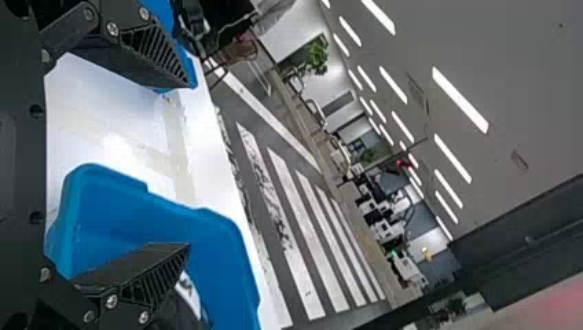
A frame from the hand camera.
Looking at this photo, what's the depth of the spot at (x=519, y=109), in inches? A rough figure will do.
The range from the camera to the spot at (x=519, y=109) is 128 in.
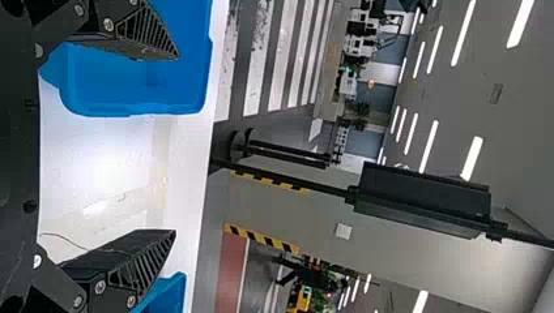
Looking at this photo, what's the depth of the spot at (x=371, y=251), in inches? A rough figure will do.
The range from the camera to the spot at (x=371, y=251) is 99 in.
